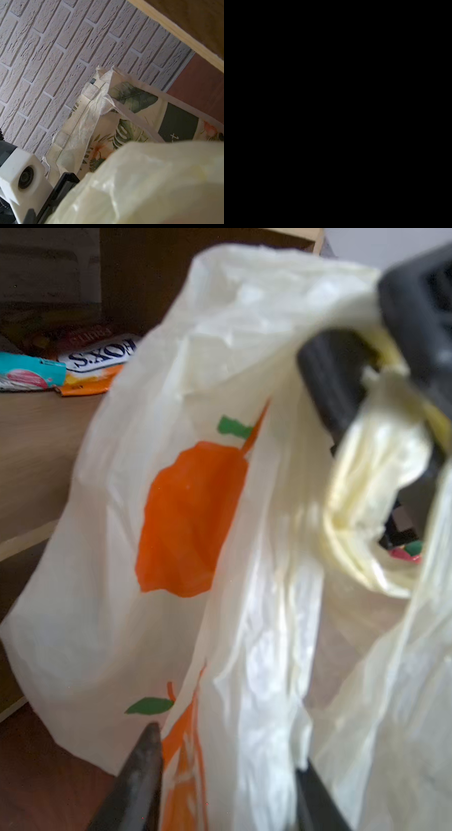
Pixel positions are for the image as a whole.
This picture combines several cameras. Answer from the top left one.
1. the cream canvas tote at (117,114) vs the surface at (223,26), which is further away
the cream canvas tote at (117,114)
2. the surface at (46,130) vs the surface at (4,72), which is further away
the surface at (46,130)
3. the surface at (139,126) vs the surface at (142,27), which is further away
the surface at (142,27)
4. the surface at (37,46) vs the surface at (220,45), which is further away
the surface at (37,46)
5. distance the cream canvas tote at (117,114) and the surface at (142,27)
19.4 in
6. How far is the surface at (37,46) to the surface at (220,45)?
22.1 in
